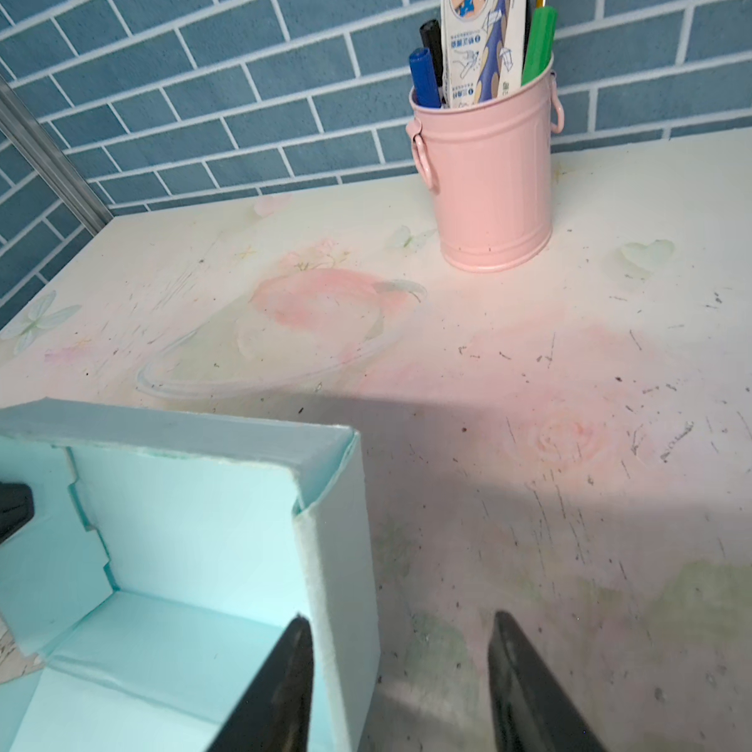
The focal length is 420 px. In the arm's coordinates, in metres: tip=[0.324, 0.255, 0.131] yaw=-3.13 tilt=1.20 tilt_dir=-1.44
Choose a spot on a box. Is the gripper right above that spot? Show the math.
Box: at (184, 520)
Where the gripper would land: (475, 707)
Offset right in the picture ~ -0.110 m
Offset up in the picture ~ 0.061 m
Picture right, in the arm's axes = (cos(yaw), sin(yaw)) = (cos(-3.13), sin(-3.13)) = (-1.000, -0.012)
Picture up, in the arm's axes = (-sin(yaw), cos(yaw)) = (0.012, -1.000)
Move = offset right * picture right + offset up * picture up = -0.110 * (-1.000, -0.012) + 0.061 * (0.012, -1.000) = (0.111, -0.060) m
New position = tip + move = (0.324, 0.255) + (0.111, -0.060) = (0.435, 0.195) m
Length of the move = sqrt(0.111**2 + (-0.060)**2) = 0.126 m
Lined up (within 0.02 m)? 0.126 >= 0.02, so no
